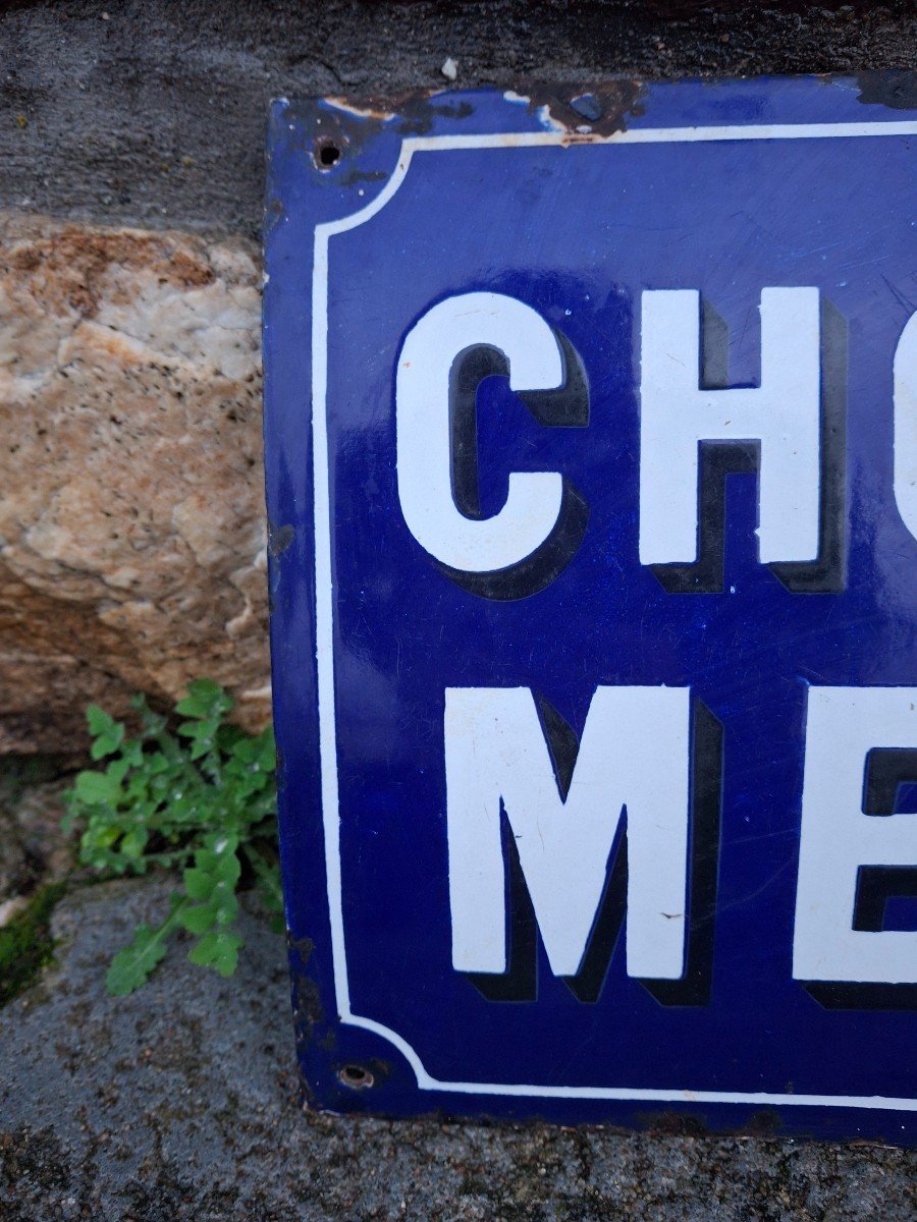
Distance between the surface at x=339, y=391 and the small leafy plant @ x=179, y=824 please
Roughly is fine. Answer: roughly 159 millimetres
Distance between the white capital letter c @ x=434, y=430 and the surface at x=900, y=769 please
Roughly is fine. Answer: roughly 149 millimetres
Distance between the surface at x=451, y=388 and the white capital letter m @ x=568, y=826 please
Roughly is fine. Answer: roughly 120 millimetres
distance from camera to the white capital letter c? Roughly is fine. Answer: roughly 261 millimetres
